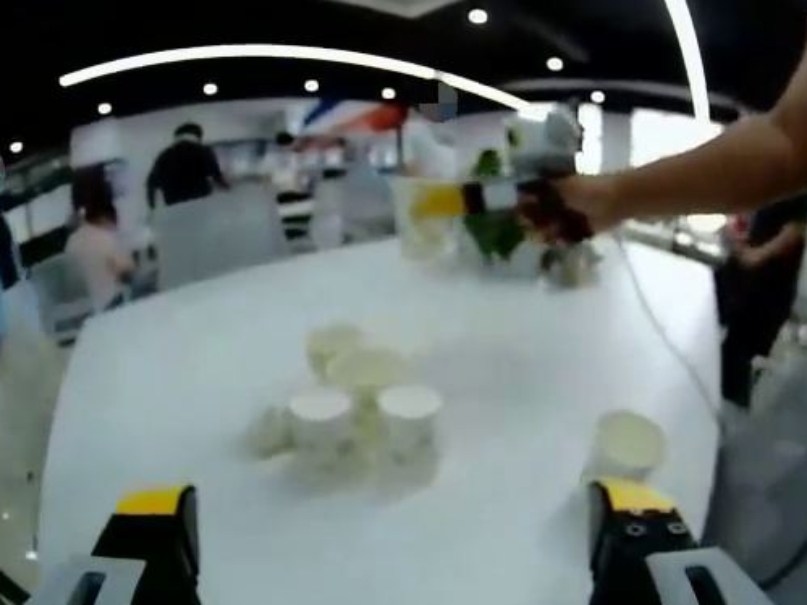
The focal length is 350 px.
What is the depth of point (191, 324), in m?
0.643
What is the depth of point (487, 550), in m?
0.228
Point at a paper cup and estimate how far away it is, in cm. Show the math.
Position in the image: (319, 411)
Opposite edges: (291, 427), (351, 427)
Size in the image = 351 - 291 = 60 px
Physical size ~ 5.0 cm
Distance from the camera = focal length * physical size / size in the image = 350 * 5.0 / 60 = 29.2 cm
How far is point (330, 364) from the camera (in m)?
0.334
